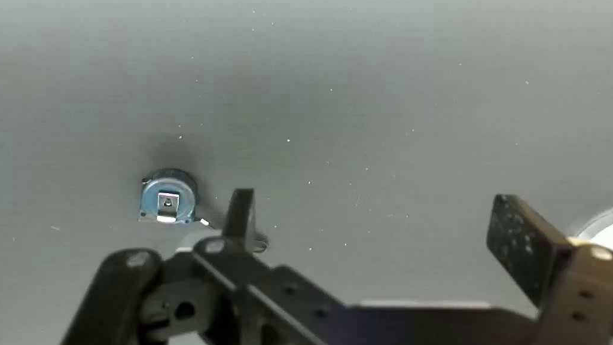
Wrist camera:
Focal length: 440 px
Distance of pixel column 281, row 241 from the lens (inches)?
22.0 in.
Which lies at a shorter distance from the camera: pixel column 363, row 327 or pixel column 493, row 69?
Pixel column 363, row 327.
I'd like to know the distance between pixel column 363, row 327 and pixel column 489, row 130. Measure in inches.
19.6 in.
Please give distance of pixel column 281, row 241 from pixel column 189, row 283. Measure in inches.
17.8 in.
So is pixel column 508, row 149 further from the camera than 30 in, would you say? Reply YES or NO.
NO.
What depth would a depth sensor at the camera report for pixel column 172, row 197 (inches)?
18.8 in.
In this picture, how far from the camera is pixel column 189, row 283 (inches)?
4.4 in.
